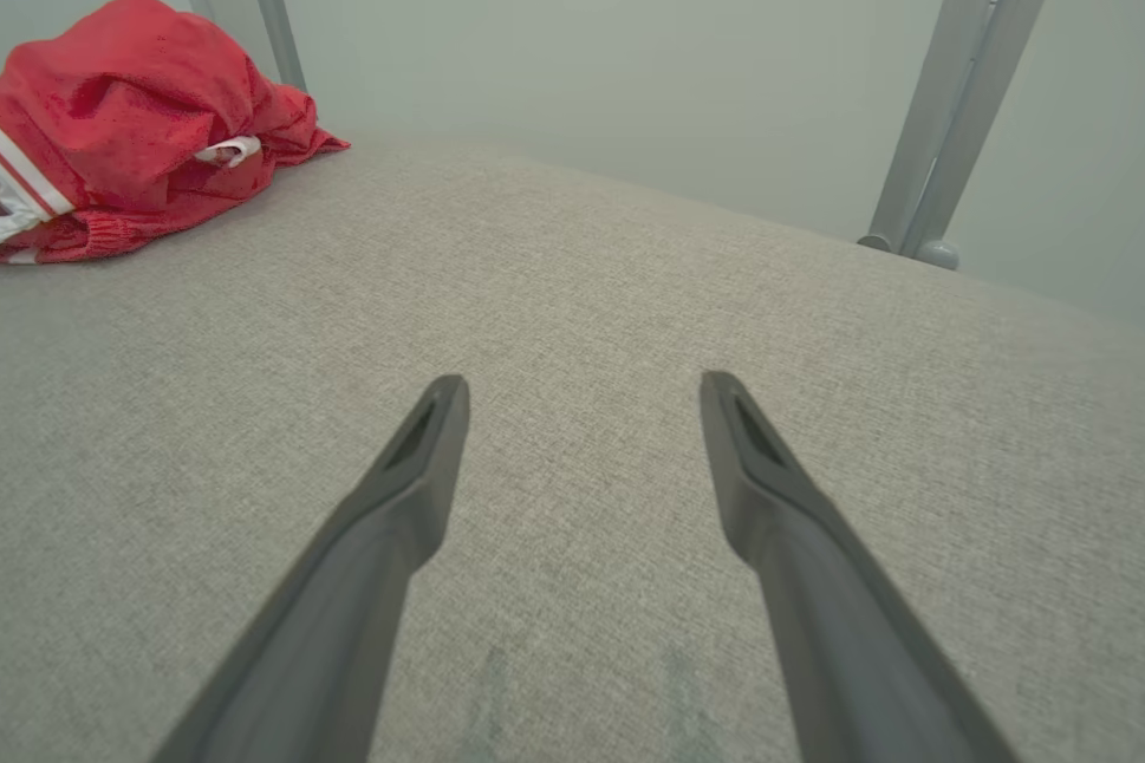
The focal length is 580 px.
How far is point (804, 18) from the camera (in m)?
0.50
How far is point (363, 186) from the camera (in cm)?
37.8
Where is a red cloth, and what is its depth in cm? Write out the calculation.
Location: (115, 96)
Edge pixels: (78, 22), (178, 230)
Apparent size = √((178 − 78)² + (230 − 22)²) = 231 px
True size ≈ 12.6 cm
Distance = focal length × true size ÷ apparent size = 580 × 12.6 ÷ 231 = 31.6 cm
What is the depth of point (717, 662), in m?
0.15
